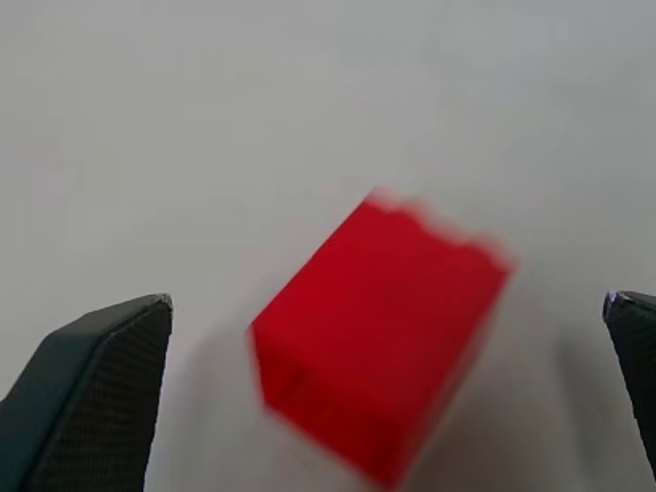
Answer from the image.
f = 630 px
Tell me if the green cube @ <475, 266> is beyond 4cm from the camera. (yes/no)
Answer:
not in frame
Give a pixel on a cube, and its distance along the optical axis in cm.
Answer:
<378, 336>, 9.6cm
